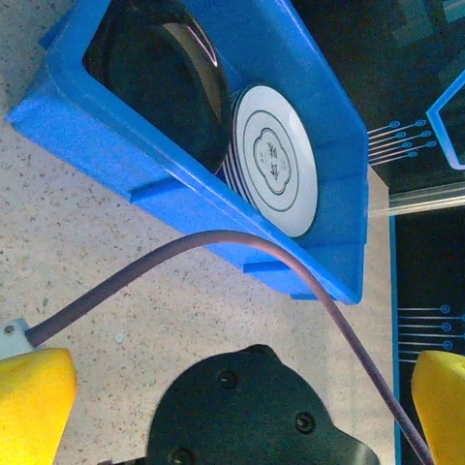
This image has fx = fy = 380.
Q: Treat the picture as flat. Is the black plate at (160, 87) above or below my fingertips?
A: The black plate at (160, 87) appears above the fingertips in the picture.
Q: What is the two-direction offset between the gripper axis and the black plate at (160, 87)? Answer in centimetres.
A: The move is 7 cm left and 4 cm up.
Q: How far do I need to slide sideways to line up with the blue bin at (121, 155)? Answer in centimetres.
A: It's 8 cm left.
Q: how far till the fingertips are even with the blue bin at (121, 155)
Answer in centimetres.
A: 16 cm from the fingertips.
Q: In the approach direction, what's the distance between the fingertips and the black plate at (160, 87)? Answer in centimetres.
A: Roughly 25 cm ahead of the tips.
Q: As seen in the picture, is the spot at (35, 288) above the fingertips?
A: Yes.
